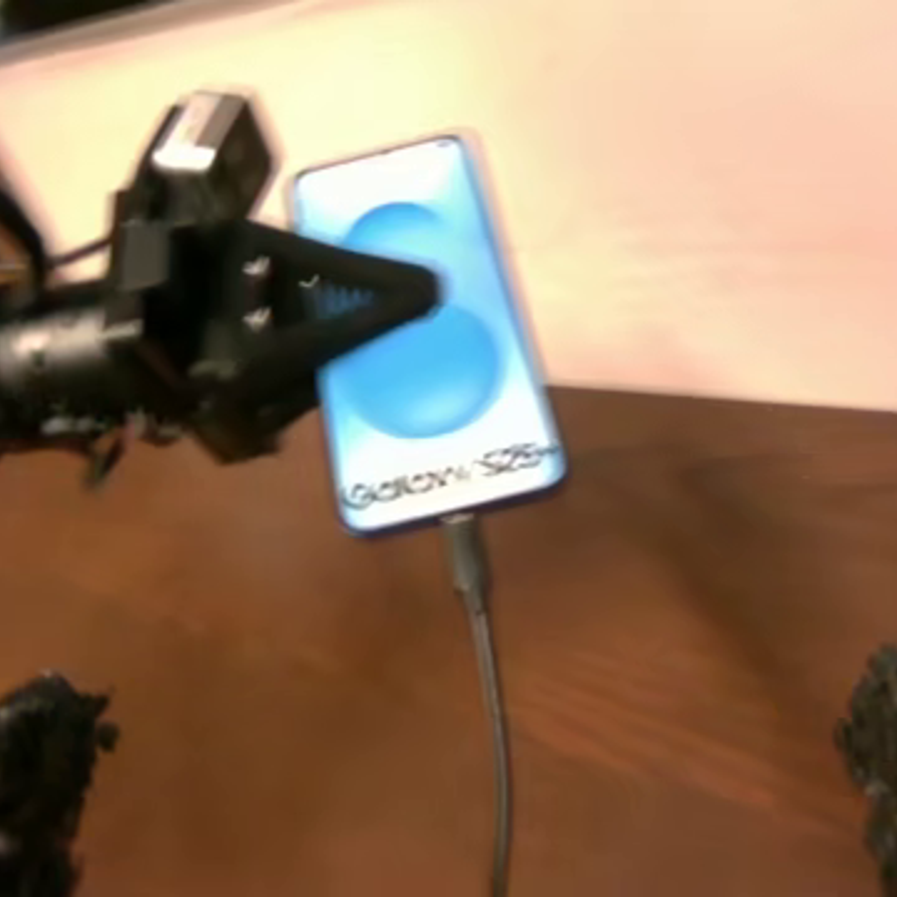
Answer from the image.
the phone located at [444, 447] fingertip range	17cm.
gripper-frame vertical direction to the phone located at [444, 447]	Down.
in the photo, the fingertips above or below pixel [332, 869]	Above.
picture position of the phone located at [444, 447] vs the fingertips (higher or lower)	Higher.
